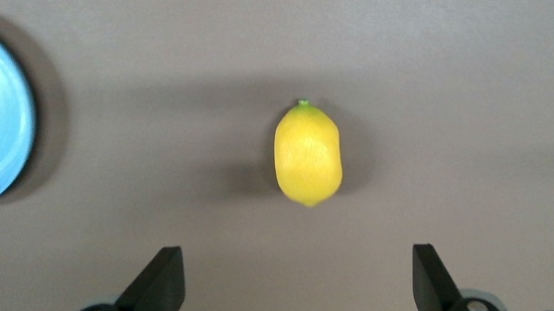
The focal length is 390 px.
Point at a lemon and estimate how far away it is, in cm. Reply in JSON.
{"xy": [307, 155], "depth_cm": 30.5}
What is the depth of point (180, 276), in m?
0.145
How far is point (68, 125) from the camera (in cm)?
37.7
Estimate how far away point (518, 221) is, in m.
0.377
